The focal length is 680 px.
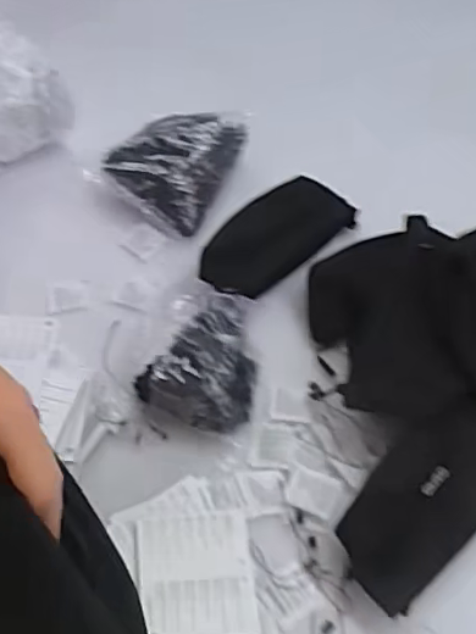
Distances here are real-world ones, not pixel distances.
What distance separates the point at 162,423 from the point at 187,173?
296 mm

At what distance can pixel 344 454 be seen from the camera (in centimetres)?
61.9

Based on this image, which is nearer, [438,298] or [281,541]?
[281,541]

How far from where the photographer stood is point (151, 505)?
0.580m

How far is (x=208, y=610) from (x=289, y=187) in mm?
441

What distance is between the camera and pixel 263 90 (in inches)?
78.00

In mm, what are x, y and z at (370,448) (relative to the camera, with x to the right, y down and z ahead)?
(115, 116, 618)

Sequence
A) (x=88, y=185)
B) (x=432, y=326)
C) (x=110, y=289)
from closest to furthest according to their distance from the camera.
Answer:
(x=432, y=326)
(x=110, y=289)
(x=88, y=185)

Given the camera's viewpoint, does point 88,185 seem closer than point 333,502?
No

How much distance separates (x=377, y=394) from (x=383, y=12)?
110.9cm

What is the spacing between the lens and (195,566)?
0.546 meters

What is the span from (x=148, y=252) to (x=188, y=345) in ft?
0.557

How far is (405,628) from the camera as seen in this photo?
1.794 ft

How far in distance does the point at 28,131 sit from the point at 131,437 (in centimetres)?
40.7

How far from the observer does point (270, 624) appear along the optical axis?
54.1 cm

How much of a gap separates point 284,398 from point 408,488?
14.1 centimetres

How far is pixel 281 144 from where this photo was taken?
199.5cm

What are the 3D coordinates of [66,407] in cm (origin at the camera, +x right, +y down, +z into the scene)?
(-15.0, 7.9, 58.0)

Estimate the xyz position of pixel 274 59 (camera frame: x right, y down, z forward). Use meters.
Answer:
(0.091, -0.695, 1.867)

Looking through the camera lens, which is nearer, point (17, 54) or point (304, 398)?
point (304, 398)

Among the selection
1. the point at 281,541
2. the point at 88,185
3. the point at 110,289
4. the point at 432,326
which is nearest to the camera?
the point at 281,541

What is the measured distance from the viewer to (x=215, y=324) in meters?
0.626

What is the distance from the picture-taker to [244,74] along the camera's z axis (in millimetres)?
1968
